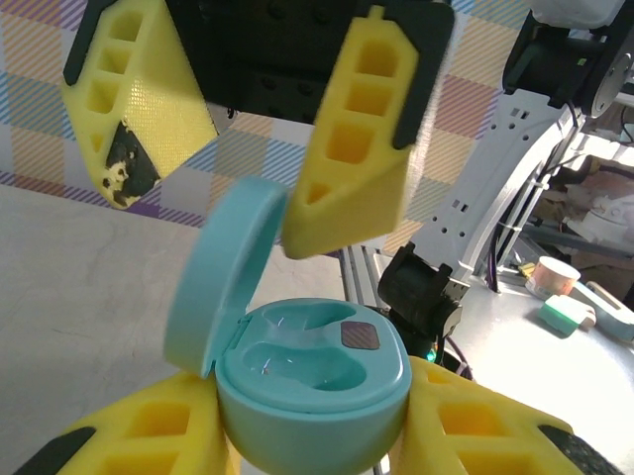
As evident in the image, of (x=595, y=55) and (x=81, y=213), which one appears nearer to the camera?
(x=595, y=55)

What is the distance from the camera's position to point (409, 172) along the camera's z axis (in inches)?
3.74

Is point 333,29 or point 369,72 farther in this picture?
point 333,29

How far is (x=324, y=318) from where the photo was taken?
0.330 ft

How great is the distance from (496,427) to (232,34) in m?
0.148

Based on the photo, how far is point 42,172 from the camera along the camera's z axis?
705 millimetres

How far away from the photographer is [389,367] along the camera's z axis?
0.255ft

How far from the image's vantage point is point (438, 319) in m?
0.396

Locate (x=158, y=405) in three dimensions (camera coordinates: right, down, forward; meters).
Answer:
(-0.029, 0.031, 0.072)

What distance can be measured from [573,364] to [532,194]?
11.31 inches

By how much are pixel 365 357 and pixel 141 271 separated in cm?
50.2

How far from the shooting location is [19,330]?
0.387 metres

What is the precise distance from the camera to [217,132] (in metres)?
0.163

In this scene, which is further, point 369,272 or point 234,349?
point 369,272

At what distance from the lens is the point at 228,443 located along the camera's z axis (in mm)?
79

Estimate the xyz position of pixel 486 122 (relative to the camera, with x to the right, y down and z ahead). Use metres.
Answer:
(0.308, -0.205, 0.678)
